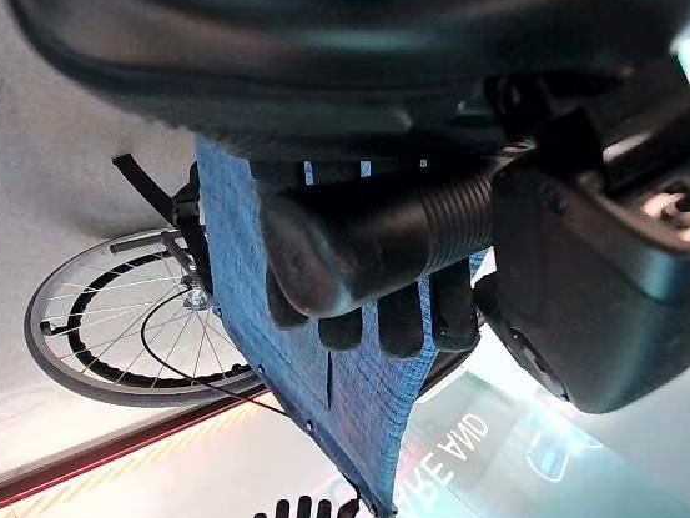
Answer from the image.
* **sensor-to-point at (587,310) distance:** 5.9 cm
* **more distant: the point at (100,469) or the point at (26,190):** The point at (100,469)
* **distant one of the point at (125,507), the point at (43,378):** The point at (125,507)
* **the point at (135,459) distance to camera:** 125.5 cm
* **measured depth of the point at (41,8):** 5.0 cm
